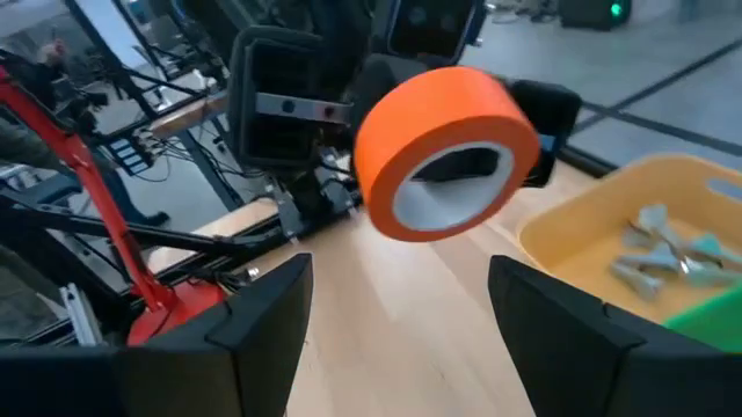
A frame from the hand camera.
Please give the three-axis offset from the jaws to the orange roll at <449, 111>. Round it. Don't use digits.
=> Right one centimetre / up four centimetres / forward two centimetres
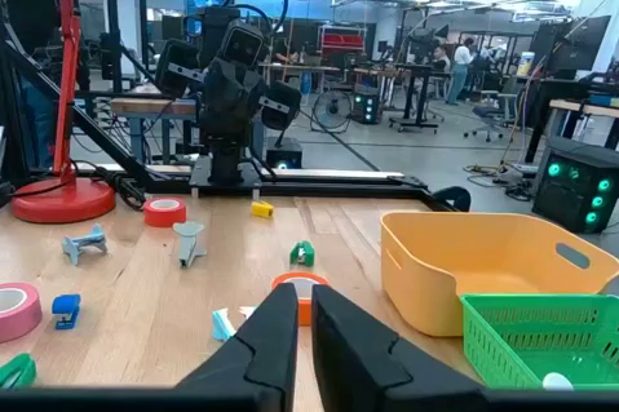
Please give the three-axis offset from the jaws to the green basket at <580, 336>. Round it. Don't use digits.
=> Right twenty-seven centimetres / down seventeen centimetres / forward twenty-three centimetres
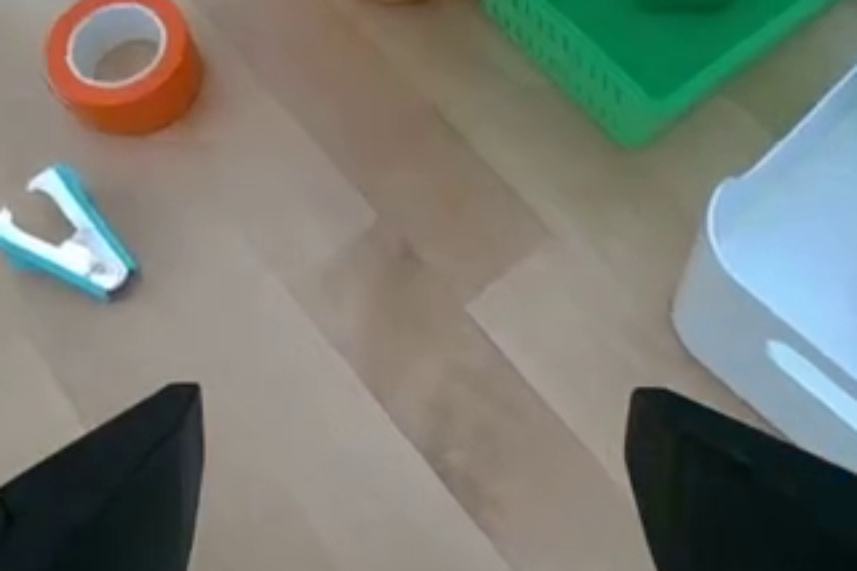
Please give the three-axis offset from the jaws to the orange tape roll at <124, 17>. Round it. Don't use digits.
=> Left eleven centimetres / up three centimetres / forward twenty-nine centimetres
